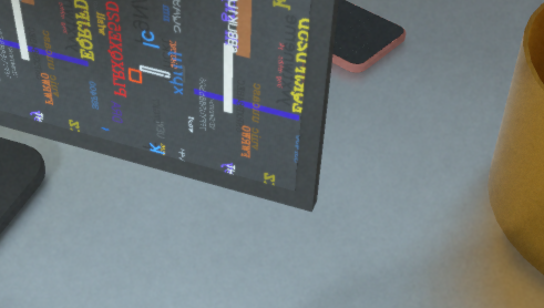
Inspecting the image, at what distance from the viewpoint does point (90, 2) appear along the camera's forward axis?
370mm

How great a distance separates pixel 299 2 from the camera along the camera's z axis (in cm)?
33.4

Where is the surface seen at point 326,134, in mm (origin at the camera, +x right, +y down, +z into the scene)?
(39, -14, 620)

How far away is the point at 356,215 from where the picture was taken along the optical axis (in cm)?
56.1

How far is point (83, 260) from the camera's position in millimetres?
523

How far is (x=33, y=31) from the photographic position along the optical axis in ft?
1.28

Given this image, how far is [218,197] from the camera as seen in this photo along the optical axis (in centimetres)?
56.8

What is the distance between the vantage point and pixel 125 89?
395mm

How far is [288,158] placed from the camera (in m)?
0.39

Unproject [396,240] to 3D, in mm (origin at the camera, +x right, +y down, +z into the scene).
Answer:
(78, 55, 546)

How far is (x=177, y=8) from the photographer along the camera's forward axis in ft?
1.17
